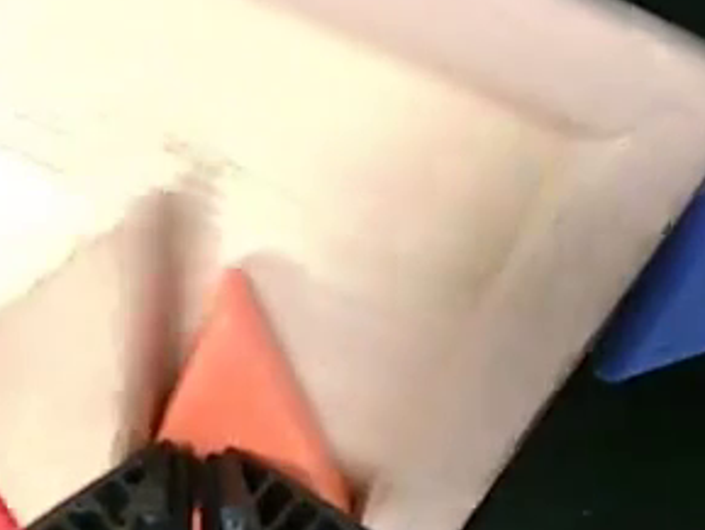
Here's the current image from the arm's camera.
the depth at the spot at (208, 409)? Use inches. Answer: That's 4.9 inches.
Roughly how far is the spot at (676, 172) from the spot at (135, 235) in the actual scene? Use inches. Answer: roughly 2.1 inches
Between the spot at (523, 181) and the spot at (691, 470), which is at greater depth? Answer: That would be the spot at (691, 470).
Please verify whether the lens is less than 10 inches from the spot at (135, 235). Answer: yes
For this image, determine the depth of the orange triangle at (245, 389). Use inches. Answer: It's 4.8 inches away.
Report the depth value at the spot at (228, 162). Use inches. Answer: Estimated at 4.4 inches.
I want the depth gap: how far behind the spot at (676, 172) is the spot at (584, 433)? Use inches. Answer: My estimate is 0.9 inches.
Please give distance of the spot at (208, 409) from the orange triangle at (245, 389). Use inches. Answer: 0.2 inches
